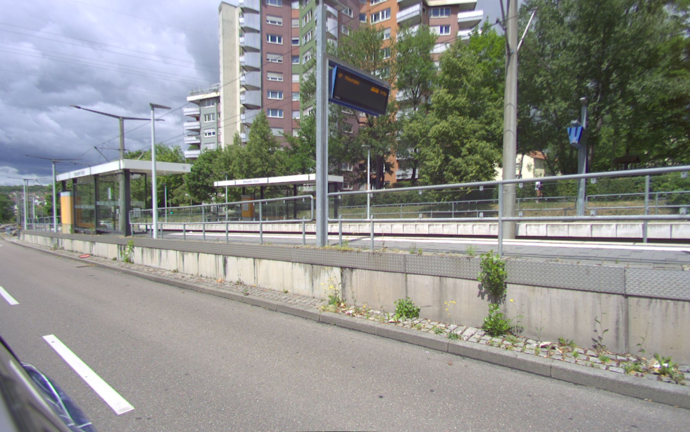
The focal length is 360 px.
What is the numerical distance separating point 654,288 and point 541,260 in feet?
3.07

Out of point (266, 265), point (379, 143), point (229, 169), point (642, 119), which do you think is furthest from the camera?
point (229, 169)

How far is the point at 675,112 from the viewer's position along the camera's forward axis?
21536 mm

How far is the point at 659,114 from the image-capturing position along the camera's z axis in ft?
73.0

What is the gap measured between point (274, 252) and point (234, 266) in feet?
4.95

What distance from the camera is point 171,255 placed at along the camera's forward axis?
389 inches

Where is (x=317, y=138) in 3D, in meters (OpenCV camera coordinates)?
(-0.38, -1.28, 6.16)

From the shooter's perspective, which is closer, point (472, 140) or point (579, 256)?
point (579, 256)

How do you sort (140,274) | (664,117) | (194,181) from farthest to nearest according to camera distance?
(194,181) → (664,117) → (140,274)

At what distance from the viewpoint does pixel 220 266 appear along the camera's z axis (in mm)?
8148

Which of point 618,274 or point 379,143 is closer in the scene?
point 618,274

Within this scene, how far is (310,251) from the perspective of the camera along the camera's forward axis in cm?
611

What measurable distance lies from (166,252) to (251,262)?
4088 mm

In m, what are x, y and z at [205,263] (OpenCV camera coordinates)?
(-3.21, 1.14, 8.59)

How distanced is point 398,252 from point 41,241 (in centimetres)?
2692

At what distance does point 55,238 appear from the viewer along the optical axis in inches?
776

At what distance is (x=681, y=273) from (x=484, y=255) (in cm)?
174

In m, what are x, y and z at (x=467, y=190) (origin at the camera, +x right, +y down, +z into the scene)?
(7.95, -1.43, 22.30)

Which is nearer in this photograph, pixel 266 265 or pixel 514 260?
pixel 514 260

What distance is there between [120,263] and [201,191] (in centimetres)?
3240

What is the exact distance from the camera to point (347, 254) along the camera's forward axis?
18.3 ft

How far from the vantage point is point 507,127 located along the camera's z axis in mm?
9110

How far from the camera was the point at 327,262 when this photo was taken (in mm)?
5886
